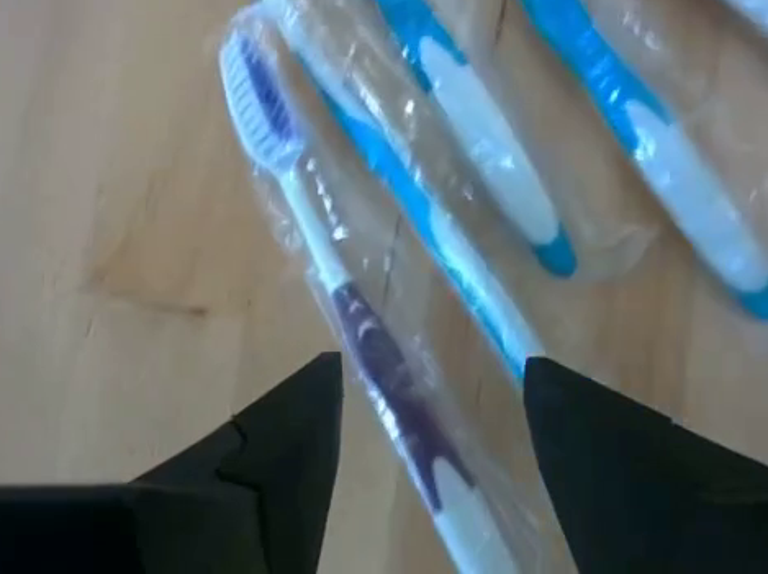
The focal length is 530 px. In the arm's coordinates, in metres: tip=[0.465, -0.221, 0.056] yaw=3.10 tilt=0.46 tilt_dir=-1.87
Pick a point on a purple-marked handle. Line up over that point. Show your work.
Purple-marked handle: pixel (379, 365)
Spot straight below the gripper: (414, 368)
Gap right in the image ≈ -0.010 m
Gap up in the image ≈ 0.001 m
Image right, in the arm's axes = (cos(yaw), sin(yaw)) = (cos(3.10), sin(3.10)) = (-0.999, 0.042)
Image up, in the arm's axes = (-sin(yaw), cos(yaw)) = (-0.042, -0.999)
Move = gap right · image right + gap up · image up = -0.010 · (-0.999, 0.042) + 0.001 · (-0.042, -0.999) = (0.010, -0.001) m
Target = tip + move = (0.465, -0.221) + (0.010, -0.001) = (0.475, -0.222) m
Distance to move = √(0.010² + (-0.001)²) = 0.010 m
Lined up to begin with (within 0.02 m)? 0.010 < 0.02, so yes
